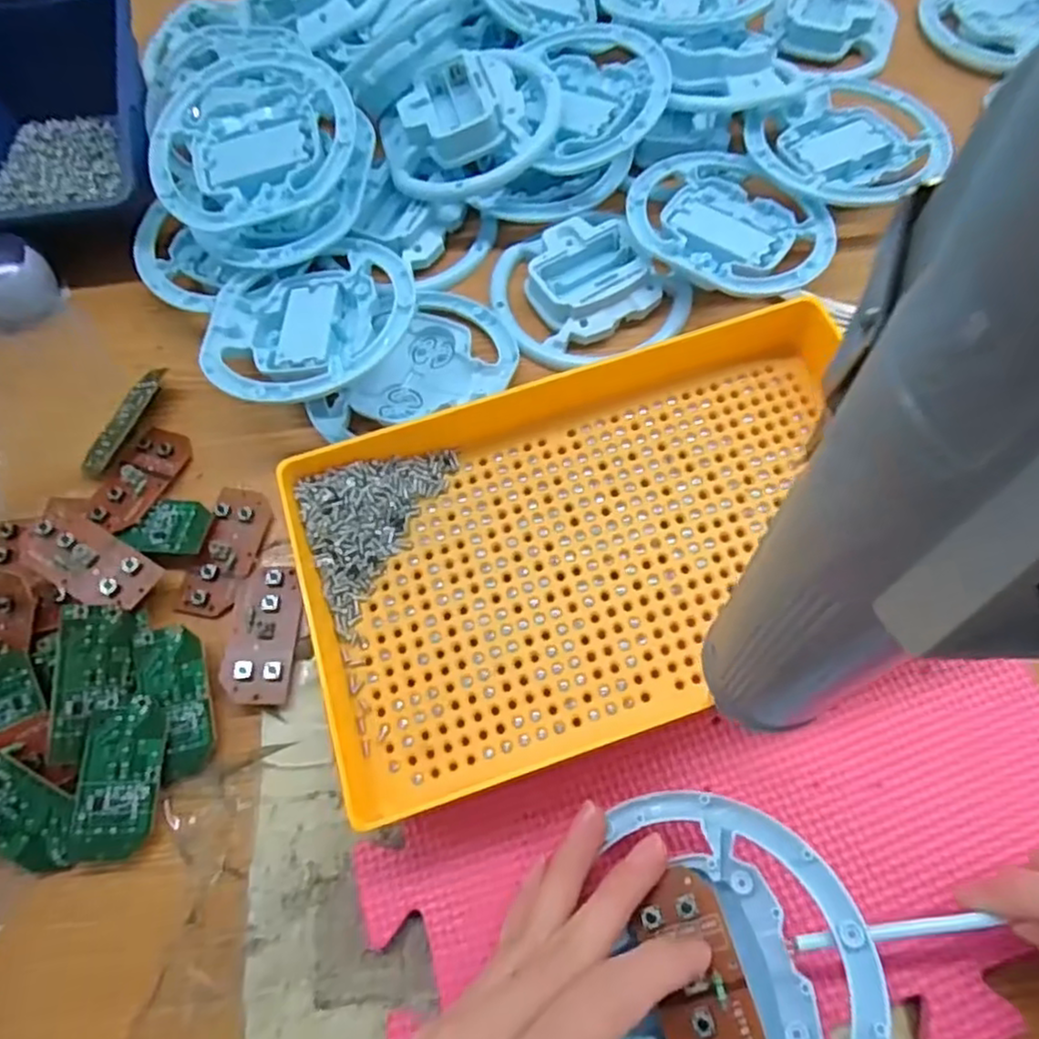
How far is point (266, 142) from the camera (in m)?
0.338
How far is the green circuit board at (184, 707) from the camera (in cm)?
27.7
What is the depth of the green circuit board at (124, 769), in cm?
26.7
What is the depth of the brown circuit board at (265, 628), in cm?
28.8
